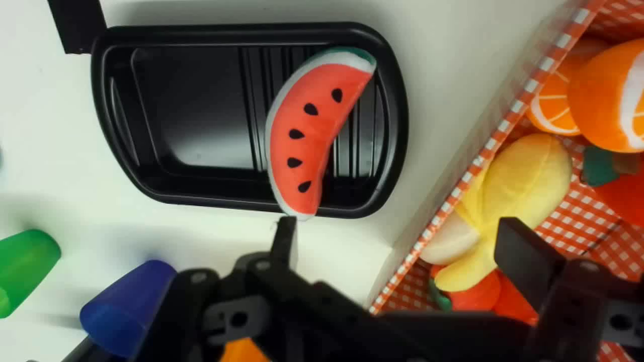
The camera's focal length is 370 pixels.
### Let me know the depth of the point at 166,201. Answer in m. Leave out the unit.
0.348

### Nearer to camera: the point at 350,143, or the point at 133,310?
point at 350,143

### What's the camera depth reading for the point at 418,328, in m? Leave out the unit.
0.090

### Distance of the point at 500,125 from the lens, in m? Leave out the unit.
0.180

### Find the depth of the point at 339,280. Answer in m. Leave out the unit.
0.384

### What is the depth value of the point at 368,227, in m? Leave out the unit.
0.344

